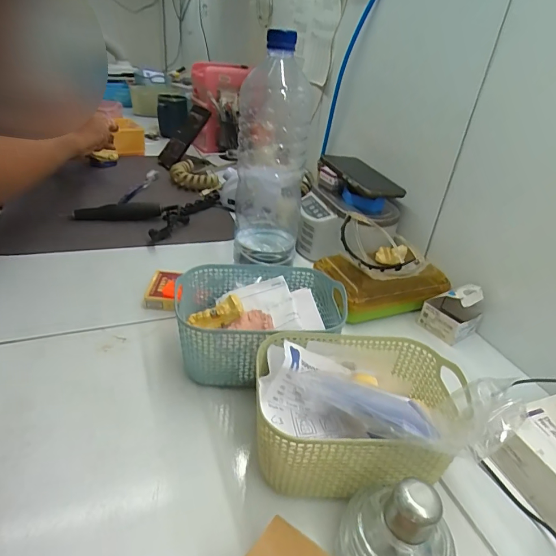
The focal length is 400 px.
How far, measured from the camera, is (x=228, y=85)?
110.3cm

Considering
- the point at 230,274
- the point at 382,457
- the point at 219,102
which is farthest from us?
the point at 219,102

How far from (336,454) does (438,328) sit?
0.296 metres

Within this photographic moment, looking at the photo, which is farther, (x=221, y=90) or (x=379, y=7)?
(x=221, y=90)

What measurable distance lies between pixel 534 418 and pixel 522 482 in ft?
0.182

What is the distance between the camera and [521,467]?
348 millimetres

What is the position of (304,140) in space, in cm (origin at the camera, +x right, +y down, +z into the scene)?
(3.2, -16.4, 48.1)

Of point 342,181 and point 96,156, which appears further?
point 96,156

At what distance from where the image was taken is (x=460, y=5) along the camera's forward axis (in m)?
0.718

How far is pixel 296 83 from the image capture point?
43.6 cm

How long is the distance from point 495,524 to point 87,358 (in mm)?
419

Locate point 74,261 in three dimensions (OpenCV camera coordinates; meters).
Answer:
(-0.309, -0.024, 0.610)

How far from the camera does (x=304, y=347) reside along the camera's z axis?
14.94 inches

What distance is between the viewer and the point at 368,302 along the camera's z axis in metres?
0.511

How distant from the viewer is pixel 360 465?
0.295m

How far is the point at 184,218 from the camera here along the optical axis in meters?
0.720

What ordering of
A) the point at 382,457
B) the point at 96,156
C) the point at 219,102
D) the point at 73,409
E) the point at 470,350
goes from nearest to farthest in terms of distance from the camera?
the point at 382,457, the point at 73,409, the point at 470,350, the point at 96,156, the point at 219,102

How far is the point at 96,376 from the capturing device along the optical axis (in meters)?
0.413

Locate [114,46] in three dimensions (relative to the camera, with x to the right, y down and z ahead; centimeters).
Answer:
(-87.2, -123.6, 214.3)

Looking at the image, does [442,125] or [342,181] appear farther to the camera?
[442,125]

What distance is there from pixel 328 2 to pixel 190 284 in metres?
0.698

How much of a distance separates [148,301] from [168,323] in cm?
4.2

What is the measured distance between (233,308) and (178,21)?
190.2cm
